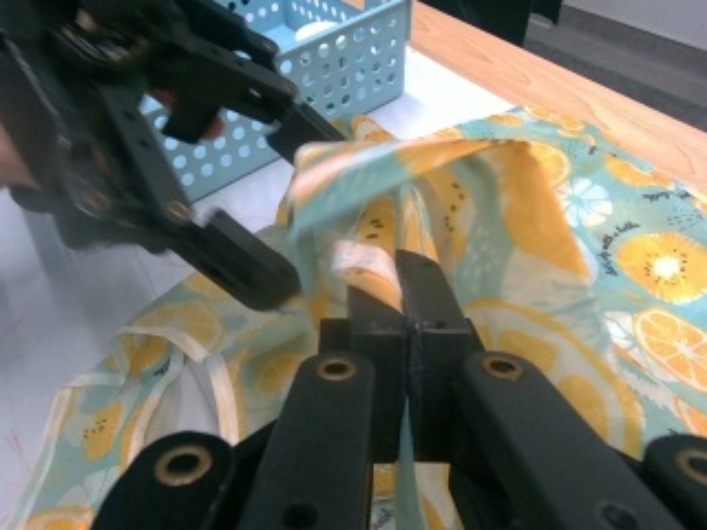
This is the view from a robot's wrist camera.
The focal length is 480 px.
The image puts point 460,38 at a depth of 49 centimeters.
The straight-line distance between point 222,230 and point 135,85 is 6 centimeters.
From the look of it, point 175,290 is 28 centimeters from the camera.
